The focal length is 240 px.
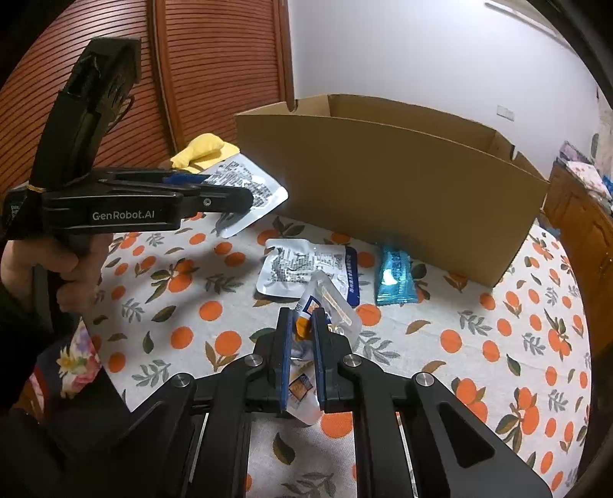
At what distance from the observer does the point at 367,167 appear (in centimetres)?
18.3

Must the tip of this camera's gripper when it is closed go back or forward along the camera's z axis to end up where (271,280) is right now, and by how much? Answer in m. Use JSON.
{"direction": "forward", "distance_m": 0.066}

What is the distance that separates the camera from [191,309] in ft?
0.615

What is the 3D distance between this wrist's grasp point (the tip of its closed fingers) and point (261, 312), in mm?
65

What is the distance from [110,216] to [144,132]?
81.4 cm

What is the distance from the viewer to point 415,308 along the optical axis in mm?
177

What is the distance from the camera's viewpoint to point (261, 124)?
0.207 m

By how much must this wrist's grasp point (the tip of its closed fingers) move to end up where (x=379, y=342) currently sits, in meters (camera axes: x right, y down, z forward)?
(0.057, 0.029, 0.030)

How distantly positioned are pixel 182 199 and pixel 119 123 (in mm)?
784

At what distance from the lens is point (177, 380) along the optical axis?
64mm

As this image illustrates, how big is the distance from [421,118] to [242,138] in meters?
0.287

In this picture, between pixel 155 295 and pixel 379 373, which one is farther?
pixel 155 295

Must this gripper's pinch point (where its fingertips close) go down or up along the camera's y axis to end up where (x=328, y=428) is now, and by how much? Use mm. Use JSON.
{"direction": "down", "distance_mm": 72}

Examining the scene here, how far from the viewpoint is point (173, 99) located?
61.8 centimetres

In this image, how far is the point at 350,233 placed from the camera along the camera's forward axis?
0.244 meters

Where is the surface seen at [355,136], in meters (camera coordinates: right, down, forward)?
(0.044, -0.094, 0.169)

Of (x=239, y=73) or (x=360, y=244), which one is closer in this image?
(x=360, y=244)

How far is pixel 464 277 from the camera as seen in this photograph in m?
0.195

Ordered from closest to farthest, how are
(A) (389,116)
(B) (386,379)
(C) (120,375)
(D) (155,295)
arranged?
(B) (386,379) → (C) (120,375) → (D) (155,295) → (A) (389,116)

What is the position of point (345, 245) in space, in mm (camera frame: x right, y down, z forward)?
(47, -9, 239)

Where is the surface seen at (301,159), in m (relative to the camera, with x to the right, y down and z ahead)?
(0.001, -0.090, 0.213)

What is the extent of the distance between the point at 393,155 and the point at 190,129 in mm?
867

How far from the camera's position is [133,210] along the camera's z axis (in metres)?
0.090

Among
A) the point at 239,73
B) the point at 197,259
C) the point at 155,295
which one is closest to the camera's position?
the point at 155,295

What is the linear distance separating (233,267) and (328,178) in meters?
0.125

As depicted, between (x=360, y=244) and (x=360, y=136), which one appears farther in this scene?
(x=360, y=244)

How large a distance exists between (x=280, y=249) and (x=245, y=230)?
2.96 inches
